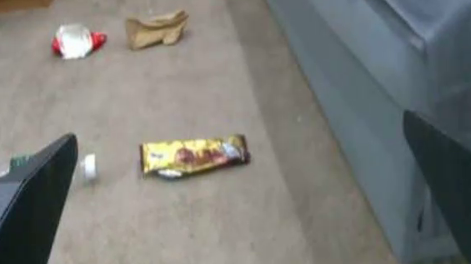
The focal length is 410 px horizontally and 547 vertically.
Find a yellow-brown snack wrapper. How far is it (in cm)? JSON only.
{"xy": [174, 160], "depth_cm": 76.6}
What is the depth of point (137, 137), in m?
0.863
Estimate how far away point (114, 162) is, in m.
0.805
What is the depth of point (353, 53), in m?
0.619
